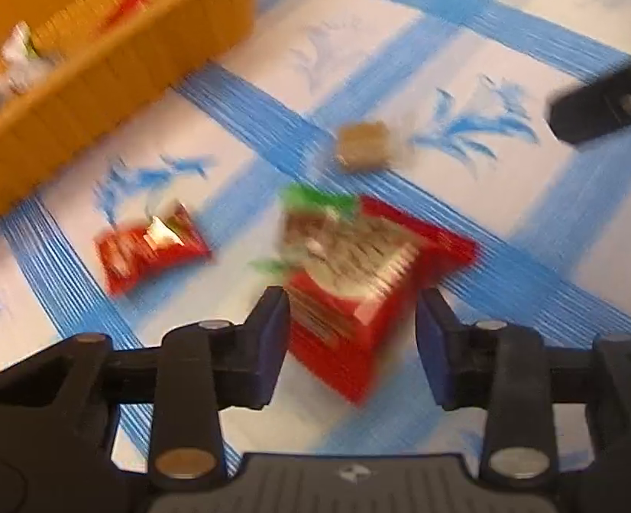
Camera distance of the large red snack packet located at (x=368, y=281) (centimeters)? 17.5 cm
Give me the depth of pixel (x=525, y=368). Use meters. 0.085 m
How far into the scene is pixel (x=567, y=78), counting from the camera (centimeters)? 22.7 cm
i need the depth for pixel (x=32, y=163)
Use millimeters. 264 mm
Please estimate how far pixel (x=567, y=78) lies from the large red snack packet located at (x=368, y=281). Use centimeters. 13.8 cm
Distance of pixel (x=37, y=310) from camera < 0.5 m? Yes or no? yes
